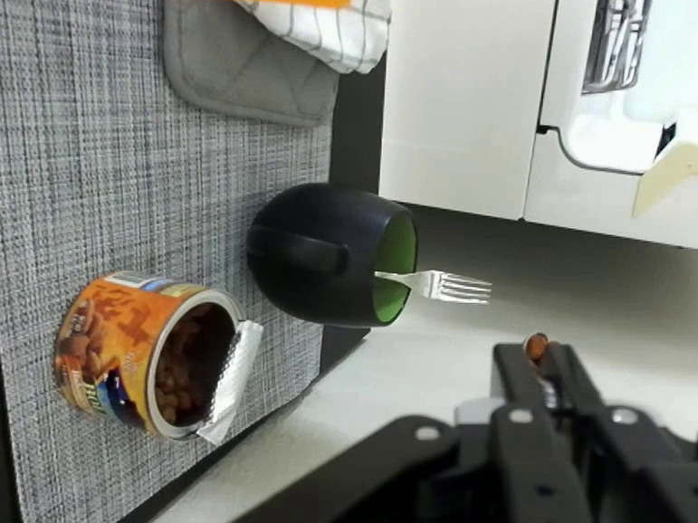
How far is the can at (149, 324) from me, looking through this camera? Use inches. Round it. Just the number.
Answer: 13
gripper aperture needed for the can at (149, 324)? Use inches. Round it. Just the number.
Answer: 3
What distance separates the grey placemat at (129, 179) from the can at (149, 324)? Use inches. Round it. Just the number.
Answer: 4
